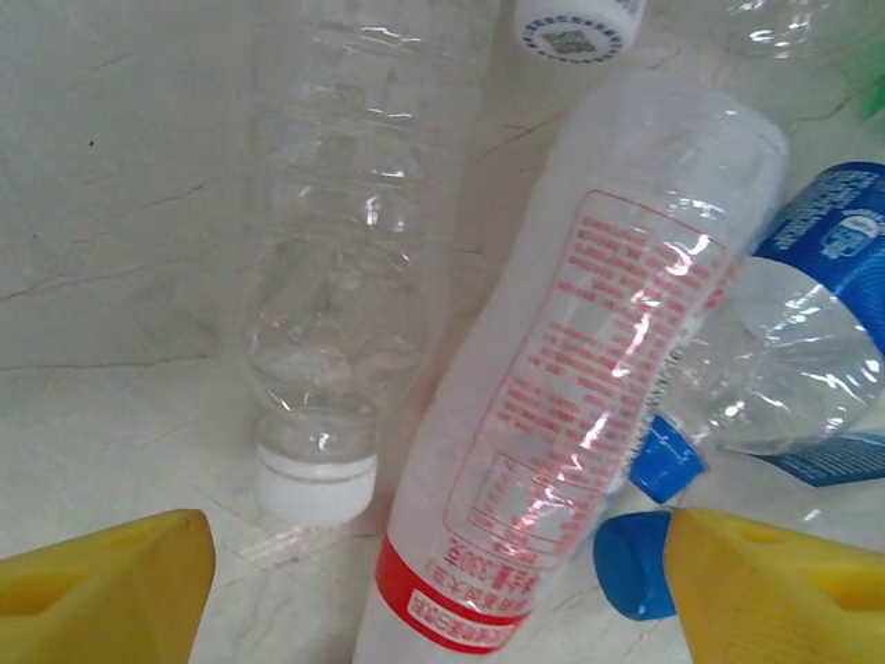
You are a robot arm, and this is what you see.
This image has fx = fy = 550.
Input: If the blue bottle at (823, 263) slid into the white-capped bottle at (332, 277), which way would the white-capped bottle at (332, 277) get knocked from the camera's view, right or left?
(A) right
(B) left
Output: B
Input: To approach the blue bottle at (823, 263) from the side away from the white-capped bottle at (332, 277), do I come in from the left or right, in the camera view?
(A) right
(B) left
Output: A
